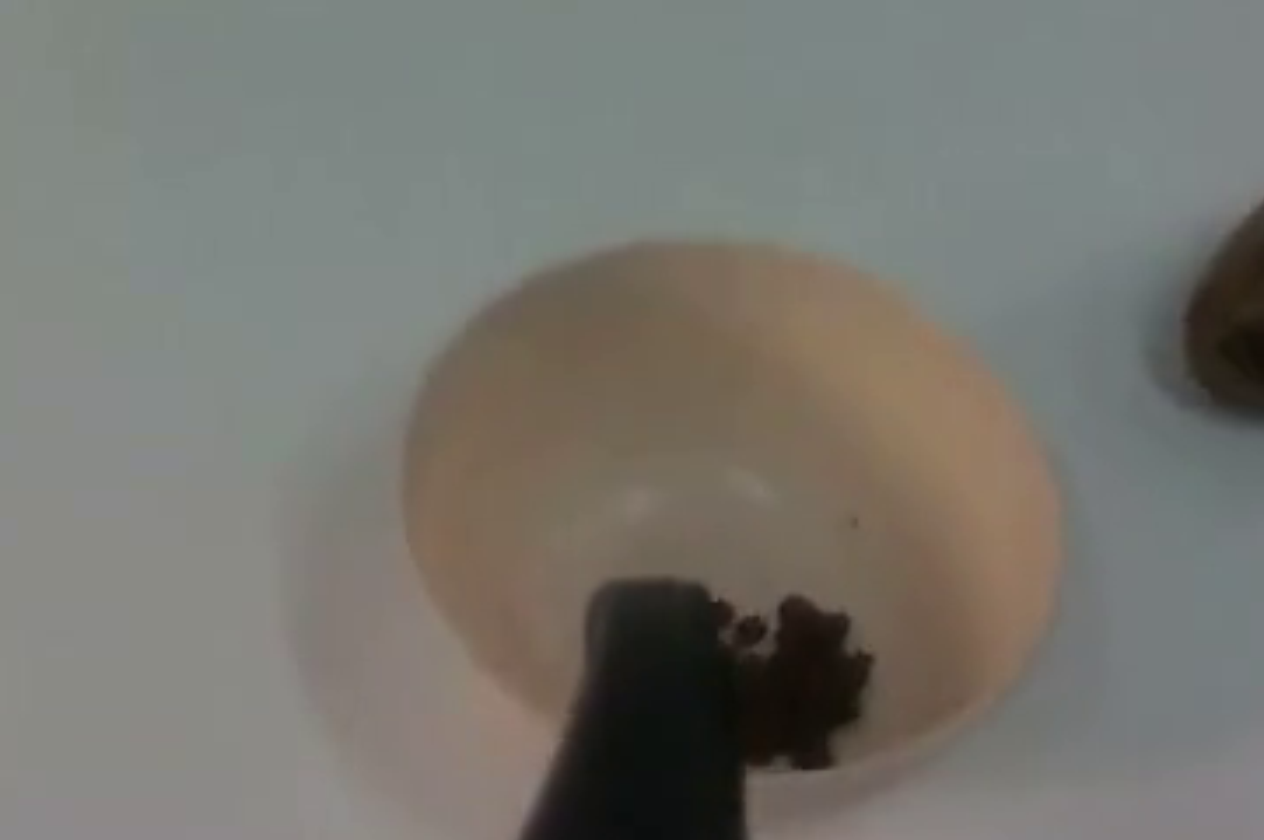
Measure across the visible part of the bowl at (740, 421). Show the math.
Real size ≈ 14.3 cm
Opposite edges: (416, 414), (1057, 593)
Apparent size = √((1057 − 416)² + (593 − 414)²) = 666 px
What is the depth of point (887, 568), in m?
0.519
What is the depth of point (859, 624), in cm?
51.6
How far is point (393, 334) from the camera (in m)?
0.587
